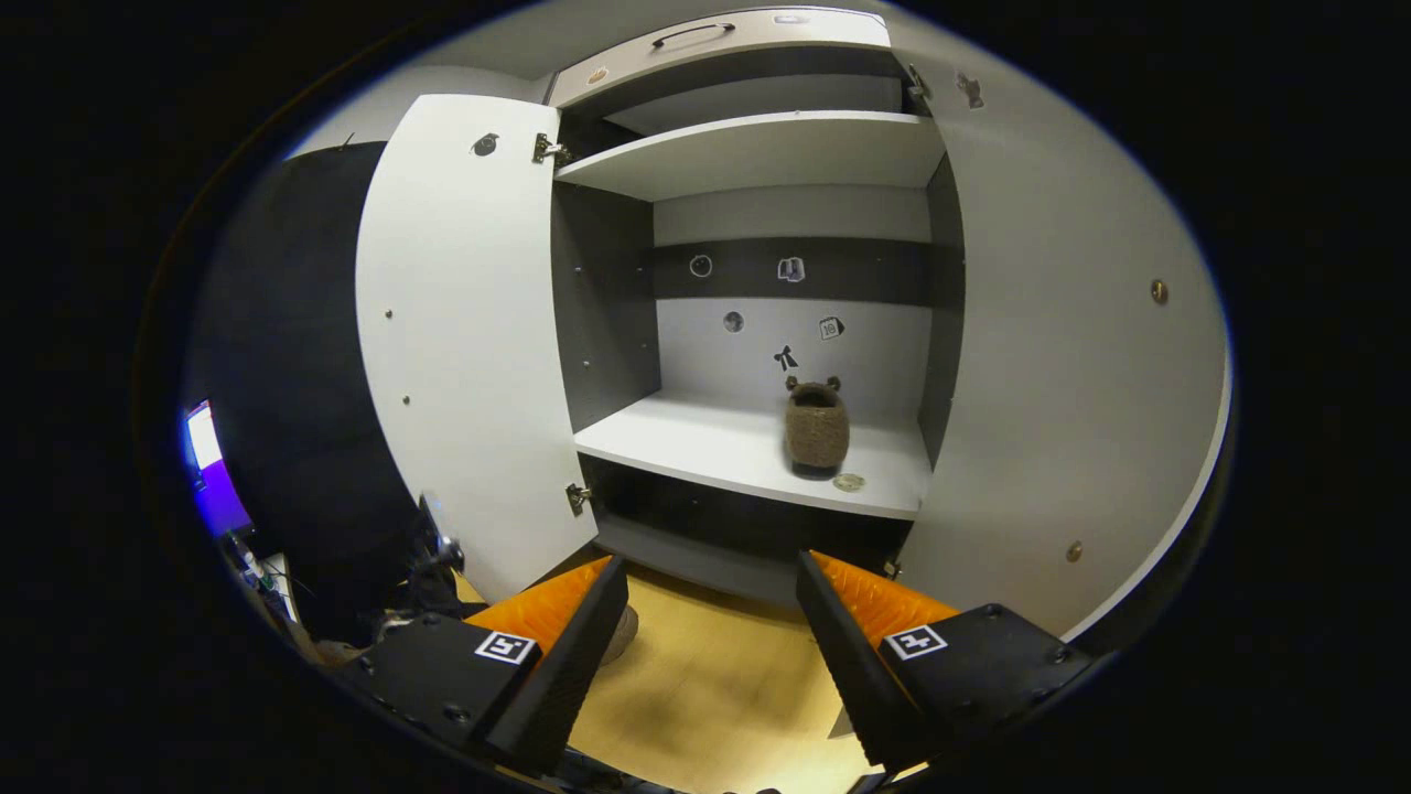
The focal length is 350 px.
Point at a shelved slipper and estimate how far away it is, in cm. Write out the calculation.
Pixel: (818, 429)
Edge pixels: (784, 427), (849, 429)
Apparent span = √((849 − 784)² + (429 − 427)²) = 65 px
Real span ≈ 7.6 cm
Depth = focal length × real span / apparent span = 350 × 7.6 / 65 = 40.9 cm
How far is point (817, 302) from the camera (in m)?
0.534
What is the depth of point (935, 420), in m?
0.400
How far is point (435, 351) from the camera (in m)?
0.289
